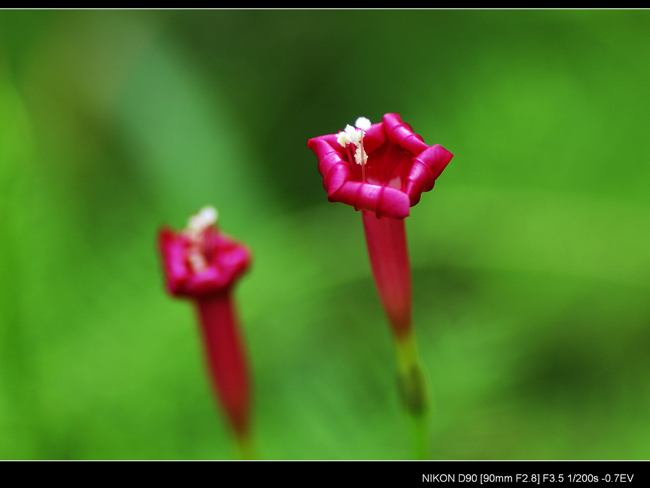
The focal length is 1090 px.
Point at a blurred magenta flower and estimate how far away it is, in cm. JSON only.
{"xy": [211, 295], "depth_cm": 14.3}
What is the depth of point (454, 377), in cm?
17.9
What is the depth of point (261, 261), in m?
0.20
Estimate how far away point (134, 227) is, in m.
0.19
